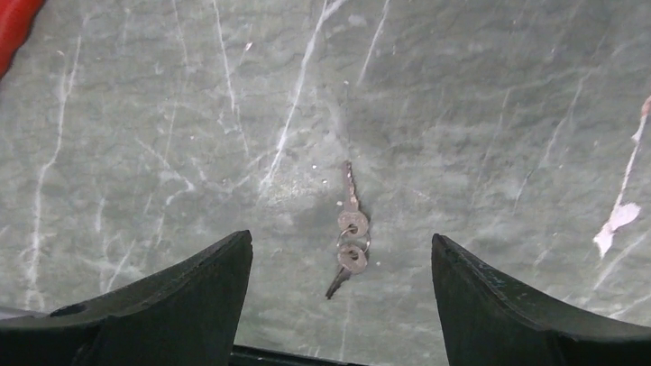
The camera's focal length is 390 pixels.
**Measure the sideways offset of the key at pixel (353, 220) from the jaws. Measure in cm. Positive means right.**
0.4

